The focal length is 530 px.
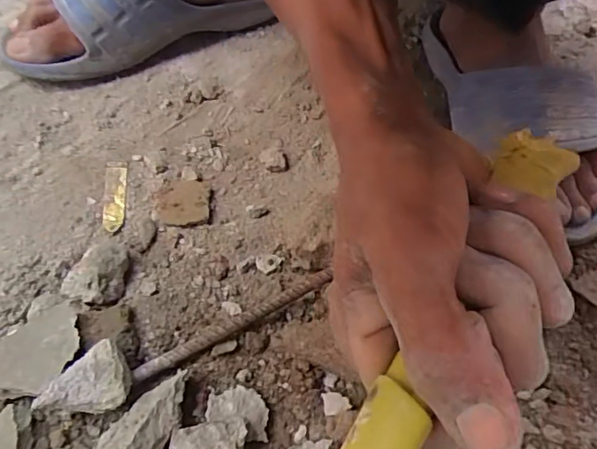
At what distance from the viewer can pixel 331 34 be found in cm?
26.3

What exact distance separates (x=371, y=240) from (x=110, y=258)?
20.3 cm

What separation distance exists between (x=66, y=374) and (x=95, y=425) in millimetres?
37

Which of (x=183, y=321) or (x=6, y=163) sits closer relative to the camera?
(x=183, y=321)

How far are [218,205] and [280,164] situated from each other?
0.192 feet

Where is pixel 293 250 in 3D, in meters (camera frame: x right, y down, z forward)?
(-0.003, 0.016, 0.337)

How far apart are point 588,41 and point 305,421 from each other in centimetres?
49.2

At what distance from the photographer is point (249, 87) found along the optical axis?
18.18 inches

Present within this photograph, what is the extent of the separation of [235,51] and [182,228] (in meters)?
0.205

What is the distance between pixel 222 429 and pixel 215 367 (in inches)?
1.66

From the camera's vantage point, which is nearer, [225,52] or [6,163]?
[6,163]

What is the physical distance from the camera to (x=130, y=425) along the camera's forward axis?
26.5 cm

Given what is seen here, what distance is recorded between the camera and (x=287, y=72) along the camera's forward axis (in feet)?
1.570

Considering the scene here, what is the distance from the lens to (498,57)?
0.408m

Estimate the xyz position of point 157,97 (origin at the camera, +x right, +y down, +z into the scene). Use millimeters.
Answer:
(-116, -105, 440)

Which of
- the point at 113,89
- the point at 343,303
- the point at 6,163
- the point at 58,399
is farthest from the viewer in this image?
the point at 113,89

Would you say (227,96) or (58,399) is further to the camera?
(227,96)

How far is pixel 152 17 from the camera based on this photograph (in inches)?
17.10

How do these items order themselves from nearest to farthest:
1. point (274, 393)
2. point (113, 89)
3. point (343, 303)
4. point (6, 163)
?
point (343, 303) → point (274, 393) → point (6, 163) → point (113, 89)

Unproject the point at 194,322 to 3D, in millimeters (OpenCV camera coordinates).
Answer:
(-63, 59, 320)

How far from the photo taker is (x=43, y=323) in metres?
0.304

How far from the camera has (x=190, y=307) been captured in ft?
1.069

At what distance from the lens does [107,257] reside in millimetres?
324
